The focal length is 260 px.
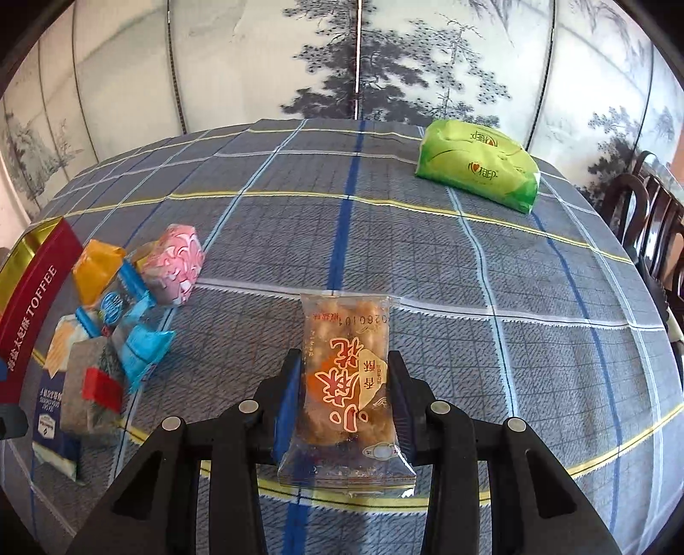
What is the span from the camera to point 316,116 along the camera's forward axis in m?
0.525

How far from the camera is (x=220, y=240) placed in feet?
0.615

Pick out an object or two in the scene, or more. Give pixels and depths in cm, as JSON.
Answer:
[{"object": "snack packet", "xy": [346, 380], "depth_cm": 10.3}]

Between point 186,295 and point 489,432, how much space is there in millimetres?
174

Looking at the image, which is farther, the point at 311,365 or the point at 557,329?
the point at 557,329

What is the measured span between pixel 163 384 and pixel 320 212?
0.557 feet

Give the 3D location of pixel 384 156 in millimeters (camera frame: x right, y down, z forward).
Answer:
(52, -164, 292)

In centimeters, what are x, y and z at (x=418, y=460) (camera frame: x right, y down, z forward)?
(2.2, 5.0, 6.3)

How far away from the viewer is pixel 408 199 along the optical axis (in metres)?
0.227

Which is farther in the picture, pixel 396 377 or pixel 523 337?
pixel 523 337

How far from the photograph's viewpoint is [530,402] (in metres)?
0.110

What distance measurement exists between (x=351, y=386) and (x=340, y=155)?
0.904ft

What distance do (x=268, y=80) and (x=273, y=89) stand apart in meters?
0.030

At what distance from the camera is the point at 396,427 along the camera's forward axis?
85mm

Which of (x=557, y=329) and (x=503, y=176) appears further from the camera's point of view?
(x=503, y=176)

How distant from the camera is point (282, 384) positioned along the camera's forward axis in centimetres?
8.9

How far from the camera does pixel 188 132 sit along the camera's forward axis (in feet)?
1.863

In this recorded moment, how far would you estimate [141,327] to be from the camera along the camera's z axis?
109 mm
